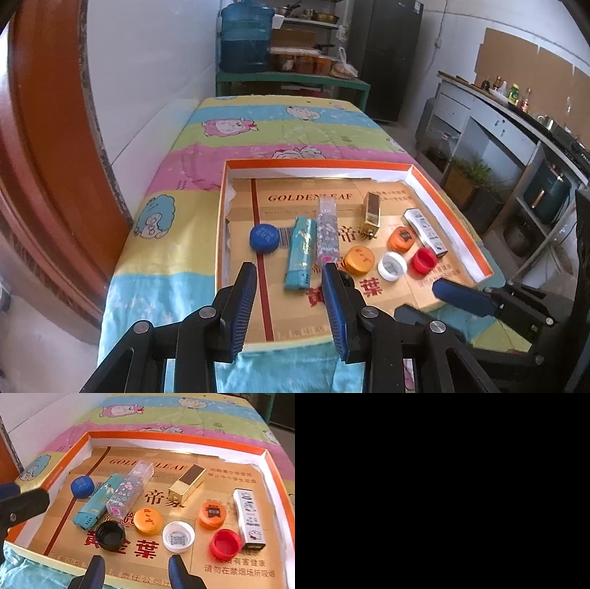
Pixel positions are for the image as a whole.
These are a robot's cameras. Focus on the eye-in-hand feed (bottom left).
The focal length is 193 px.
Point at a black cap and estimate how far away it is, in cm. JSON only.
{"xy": [110, 535], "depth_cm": 19.1}
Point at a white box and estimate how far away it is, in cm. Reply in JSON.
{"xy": [250, 516], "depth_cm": 18.3}
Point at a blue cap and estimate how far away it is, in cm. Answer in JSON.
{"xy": [81, 486], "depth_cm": 22.7}
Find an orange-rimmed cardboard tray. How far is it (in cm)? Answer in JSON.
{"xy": [290, 517], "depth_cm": 16.3}
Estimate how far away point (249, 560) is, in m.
0.16
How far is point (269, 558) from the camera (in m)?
0.16
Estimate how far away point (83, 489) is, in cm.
22.6
